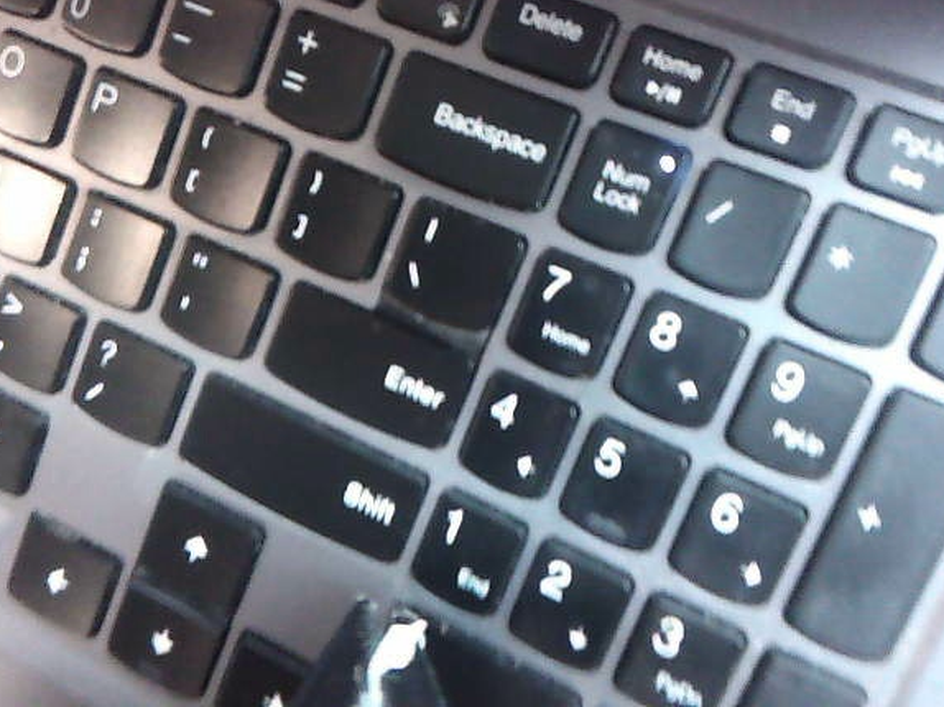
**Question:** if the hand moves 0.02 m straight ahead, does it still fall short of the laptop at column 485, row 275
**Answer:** Yes

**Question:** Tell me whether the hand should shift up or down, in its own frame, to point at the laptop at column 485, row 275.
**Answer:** Up

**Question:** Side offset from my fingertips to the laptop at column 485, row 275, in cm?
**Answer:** Right: 1.4 cm

